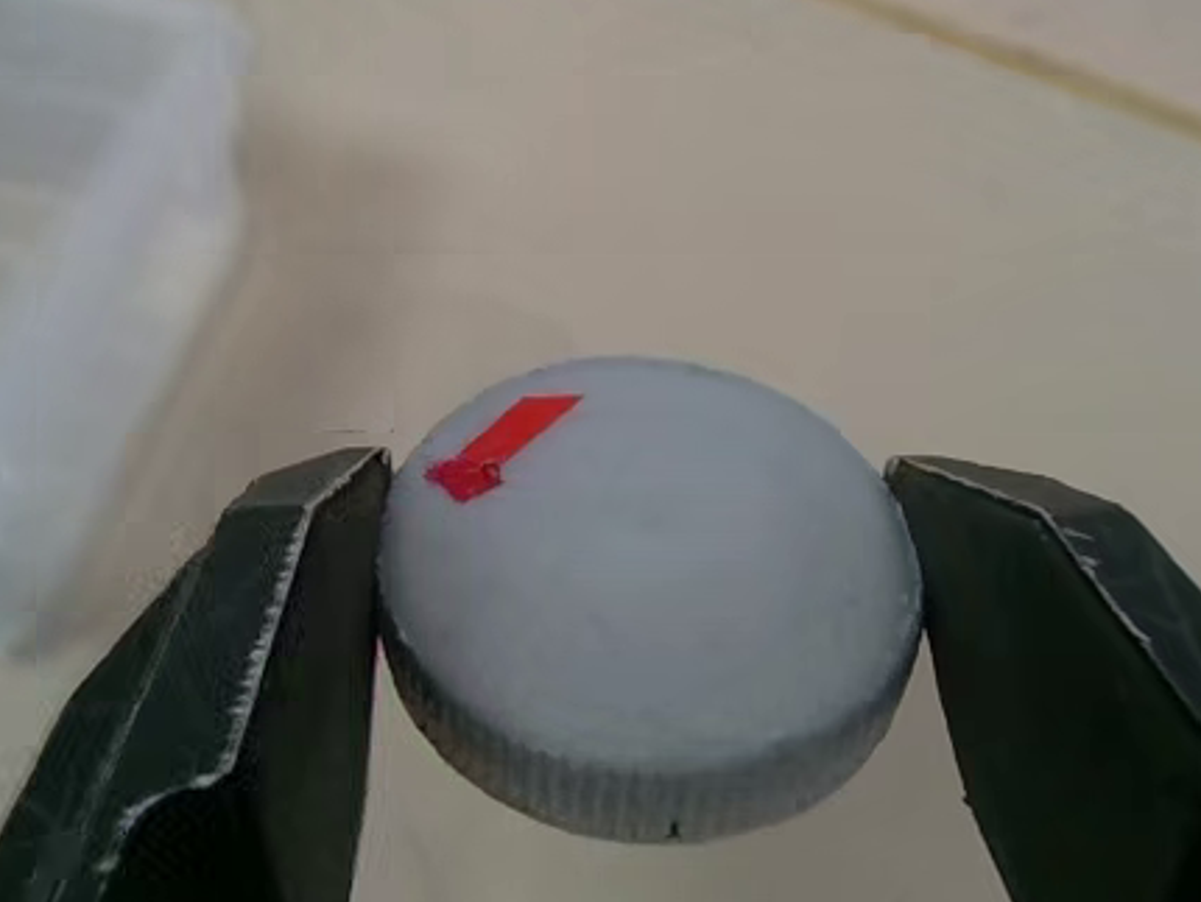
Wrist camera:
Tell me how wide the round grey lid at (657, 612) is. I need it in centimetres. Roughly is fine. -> 4 cm.
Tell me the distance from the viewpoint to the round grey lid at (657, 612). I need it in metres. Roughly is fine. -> 0.08 m.
